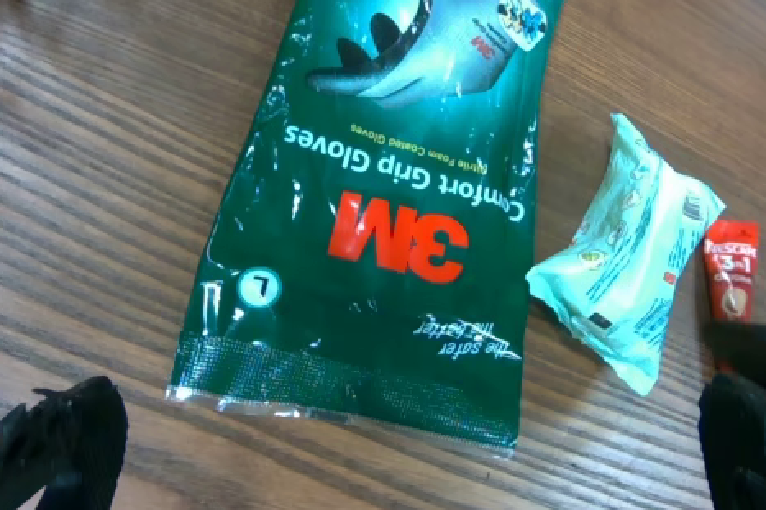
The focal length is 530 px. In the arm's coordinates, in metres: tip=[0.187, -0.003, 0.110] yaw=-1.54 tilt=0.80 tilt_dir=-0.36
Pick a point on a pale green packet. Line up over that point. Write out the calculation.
Pale green packet: pixel (607, 281)
Spot straight below the gripper: (304, 382)
Gap right in the image ~ 0.130 m
Gap up in the image ~ 0.044 m
Image right, in the arm's axes = (cos(yaw), sin(yaw)) = (cos(-1.54), sin(-1.54)) = (0.031, -1.000)
Image up, in the arm's axes = (-sin(yaw), cos(yaw)) = (1.000, 0.031)
Move = gap right * image right + gap up * image up = 0.130 * (0.031, -1.000) + 0.044 * (1.000, 0.031) = (0.048, -0.129) m
Goal = tip + move = (0.187, -0.003) + (0.048, -0.129) = (0.235, -0.132) m
Distance to move = sqrt(0.048**2 + (-0.129)**2) = 0.138 m
Already lined up (within 0.02 m)? 0.138 >= 0.02, so no
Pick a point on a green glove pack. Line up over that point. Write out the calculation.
Green glove pack: pixel (355, 323)
Spot straight below the gripper: (304, 382)
Gap right in the image ~ 0.018 m
Gap up in the image ~ 0.021 m
Image right, in the arm's axes = (cos(yaw), sin(yaw)) = (cos(-1.54), sin(-1.54)) = (0.031, -1.000)
Image up, in the arm's axes = (-sin(yaw), cos(yaw)) = (1.000, 0.031)
Move = gap right * image right + gap up * image up = 0.018 * (0.031, -1.000) + 0.021 * (1.000, 0.031) = (0.022, -0.017) m
Goal = tip + move = (0.187, -0.003) + (0.022, -0.017) = (0.209, -0.020) m
Distance to move = sqrt(0.022**2 + (-0.017)**2) = 0.028 m
Already lined up (within 0.02 m)? 0.028 >= 0.02, so no
